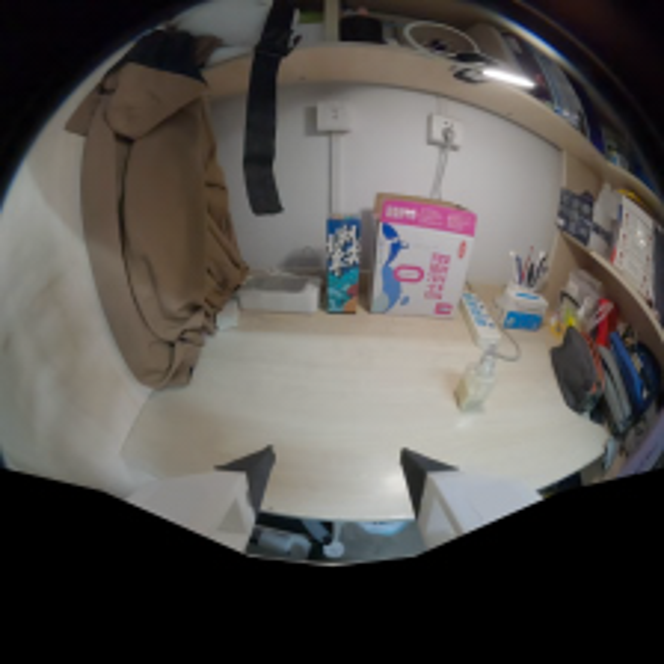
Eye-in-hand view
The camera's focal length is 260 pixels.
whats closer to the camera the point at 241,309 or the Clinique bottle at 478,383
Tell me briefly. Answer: The Clinique bottle at 478,383 is nearer the lens.
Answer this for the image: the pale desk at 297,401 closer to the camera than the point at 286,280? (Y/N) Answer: Y.
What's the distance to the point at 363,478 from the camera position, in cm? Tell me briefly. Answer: 31.6 cm from the camera.
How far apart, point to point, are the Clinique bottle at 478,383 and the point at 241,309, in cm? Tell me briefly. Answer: Roughly 56.6 cm.
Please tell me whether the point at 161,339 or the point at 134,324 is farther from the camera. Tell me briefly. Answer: The point at 161,339 is further away.
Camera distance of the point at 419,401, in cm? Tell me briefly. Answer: That's 42.0 cm.
